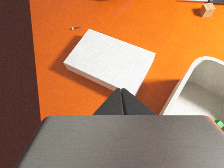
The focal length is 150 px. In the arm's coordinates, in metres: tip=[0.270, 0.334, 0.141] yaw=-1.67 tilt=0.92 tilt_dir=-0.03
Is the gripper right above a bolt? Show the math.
Bolt: at (75, 27)
Where the gripper would land if it went straight down: (122, 120)
Error right in the image ≈ -0.116 m
Error up in the image ≈ 0.246 m
Image right, in the arm's axes = (cos(yaw), sin(yaw)) = (cos(-1.67), sin(-1.67)) = (-0.099, -0.995)
Image up, in the arm's axes = (-sin(yaw), cos(yaw)) = (0.995, -0.099)
Move = error right × image right + error up × image up = -0.116 × (-0.099, -0.995) + 0.246 × (0.995, -0.099) = (0.256, 0.091) m
Goal = tip + move = (0.270, 0.334) + (0.256, 0.091) = (0.526, 0.425) m
Distance to move = √(0.256² + 0.091²) = 0.272 m
Lined up (within 0.02 m)? 0.272 ≥ 0.02, so no
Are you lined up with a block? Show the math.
Block: at (207, 10)
Where the gripper would land if it went straight down: (122, 120)
Error right in the image ≈ 0.215 m
Error up in the image ≈ 0.260 m
Image right, in the arm's axes = (cos(yaw), sin(yaw)) = (cos(-1.67), sin(-1.67)) = (-0.099, -0.995)
Image up, in the arm's axes = (-sin(yaw), cos(yaw)) = (0.995, -0.099)
Move = error right × image right + error up × image up = 0.215 × (-0.099, -0.995) + 0.260 × (0.995, -0.099) = (0.237, -0.240) m
Goal = tip + move = (0.270, 0.334) + (0.237, -0.240) = (0.507, 0.094) m
Distance to move = √(0.237² + (-0.240)²) = 0.337 m
Lined up (within 0.02 m)? 0.337 ≥ 0.02, so no
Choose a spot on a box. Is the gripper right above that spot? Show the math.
Box: at (110, 61)
Where the gripper would land if it went straight down: (122, 120)
Error right in the image ≈ -0.022 m
Error up in the image ≈ 0.117 m
Image right, in the arm's axes = (cos(yaw), sin(yaw)) = (cos(-1.67), sin(-1.67)) = (-0.099, -0.995)
Image up, in the arm's axes = (-sin(yaw), cos(yaw)) = (0.995, -0.099)
Move = error right × image right + error up × image up = -0.022 × (-0.099, -0.995) + 0.117 × (0.995, -0.099) = (0.119, 0.010) m
Goal = tip + move = (0.270, 0.334) + (0.119, 0.010) = (0.389, 0.344) m
Distance to move = √(0.119² + 0.010²) = 0.119 m
Lined up (within 0.02 m)? 0.119 ≥ 0.02, so no
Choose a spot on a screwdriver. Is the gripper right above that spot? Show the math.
Screwdriver: at (213, 1)
Where the gripper would land if it went straight down: (122, 120)
Error right in the image ≈ 0.248 m
Error up in the image ≈ 0.303 m
Image right, in the arm's axes = (cos(yaw), sin(yaw)) = (cos(-1.67), sin(-1.67)) = (-0.099, -0.995)
Image up, in the arm's axes = (-sin(yaw), cos(yaw)) = (0.995, -0.099)
Move = error right × image right + error up × image up = 0.248 × (-0.099, -0.995) + 0.303 × (0.995, -0.099) = (0.277, -0.277) m
Goal = tip + move = (0.270, 0.334) + (0.277, -0.277) = (0.547, 0.057) m
Distance to move = √(0.277² + (-0.277)²) = 0.392 m
Lined up (within 0.02 m)? 0.392 ≥ 0.02, so no
